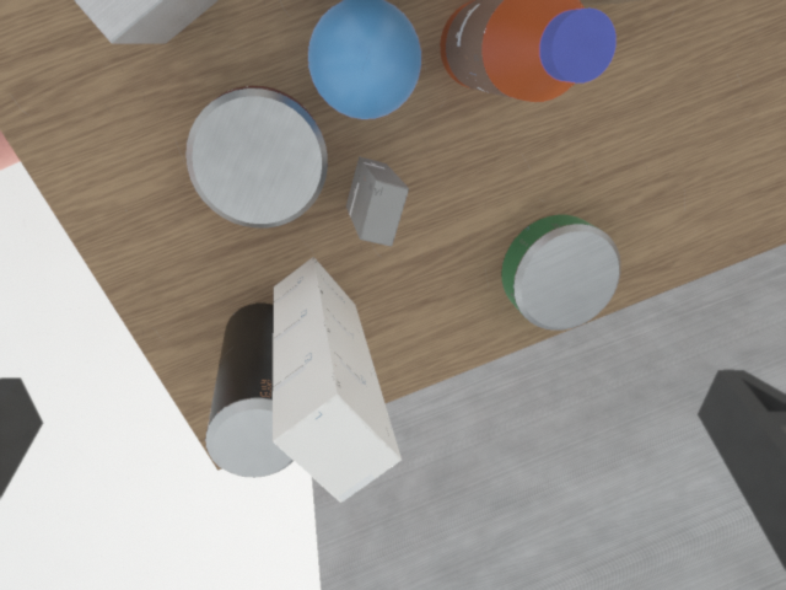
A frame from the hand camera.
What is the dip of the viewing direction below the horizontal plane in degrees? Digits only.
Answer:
64
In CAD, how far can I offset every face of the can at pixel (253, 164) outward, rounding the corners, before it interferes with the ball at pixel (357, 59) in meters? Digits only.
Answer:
0.013
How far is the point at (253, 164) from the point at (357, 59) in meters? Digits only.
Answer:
0.091
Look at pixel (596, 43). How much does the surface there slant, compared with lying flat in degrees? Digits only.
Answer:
0
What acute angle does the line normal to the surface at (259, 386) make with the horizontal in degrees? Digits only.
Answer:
0
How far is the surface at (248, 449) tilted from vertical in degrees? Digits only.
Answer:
90
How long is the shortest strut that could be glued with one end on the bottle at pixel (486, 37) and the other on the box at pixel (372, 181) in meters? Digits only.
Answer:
0.071
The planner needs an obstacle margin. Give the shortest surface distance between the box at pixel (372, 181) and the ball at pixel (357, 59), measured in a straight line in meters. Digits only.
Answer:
0.029
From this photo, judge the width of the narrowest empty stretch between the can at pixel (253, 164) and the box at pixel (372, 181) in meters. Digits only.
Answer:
0.022
